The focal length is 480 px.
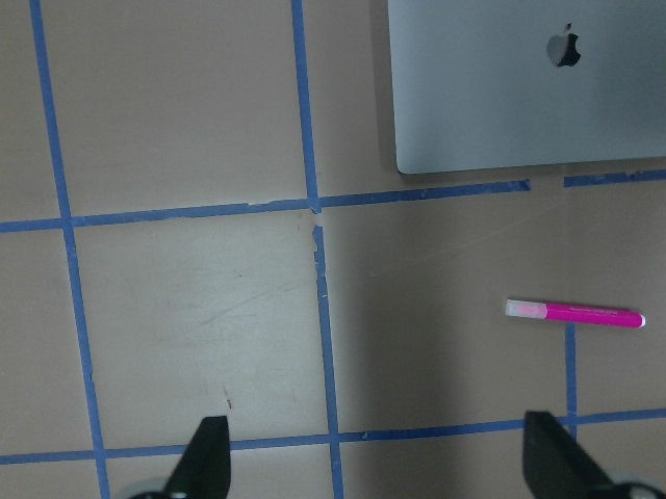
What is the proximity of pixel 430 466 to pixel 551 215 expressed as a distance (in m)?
0.28

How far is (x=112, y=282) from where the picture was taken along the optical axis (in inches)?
18.66

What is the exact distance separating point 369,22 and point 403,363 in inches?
12.85

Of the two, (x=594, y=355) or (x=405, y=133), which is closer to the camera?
(x=405, y=133)

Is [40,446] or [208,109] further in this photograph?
[40,446]

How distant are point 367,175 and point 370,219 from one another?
0.140 feet

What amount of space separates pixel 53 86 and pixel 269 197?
22.5cm

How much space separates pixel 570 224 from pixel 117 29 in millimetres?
464

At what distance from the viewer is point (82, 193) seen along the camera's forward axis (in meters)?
0.46

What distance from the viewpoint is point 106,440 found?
49.4 cm

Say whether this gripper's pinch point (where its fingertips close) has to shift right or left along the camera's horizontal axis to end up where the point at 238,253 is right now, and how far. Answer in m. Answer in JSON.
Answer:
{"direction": "left", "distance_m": 0.107}

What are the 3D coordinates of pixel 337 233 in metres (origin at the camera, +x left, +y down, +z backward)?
(-0.002, -0.018, -0.466)

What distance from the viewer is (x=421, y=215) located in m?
0.46

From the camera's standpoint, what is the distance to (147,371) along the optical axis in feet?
1.59

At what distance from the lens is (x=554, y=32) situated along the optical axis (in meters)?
0.43

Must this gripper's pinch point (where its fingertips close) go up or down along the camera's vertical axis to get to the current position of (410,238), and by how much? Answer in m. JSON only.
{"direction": "up", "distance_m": 0.070}

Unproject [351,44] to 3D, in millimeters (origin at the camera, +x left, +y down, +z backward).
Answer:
(-14, -191, -444)

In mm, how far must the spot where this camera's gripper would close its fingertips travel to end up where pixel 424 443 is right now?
368

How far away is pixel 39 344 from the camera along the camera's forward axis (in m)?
0.48

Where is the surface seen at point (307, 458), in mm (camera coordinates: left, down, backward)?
(29, 213, -495)

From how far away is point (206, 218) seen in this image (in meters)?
0.47

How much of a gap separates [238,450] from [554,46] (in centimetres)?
49.3

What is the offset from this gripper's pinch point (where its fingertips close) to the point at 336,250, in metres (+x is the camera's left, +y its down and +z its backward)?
(0.012, -0.059, -0.308)

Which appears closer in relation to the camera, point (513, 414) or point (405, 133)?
point (405, 133)

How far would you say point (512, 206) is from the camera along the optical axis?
46.2cm
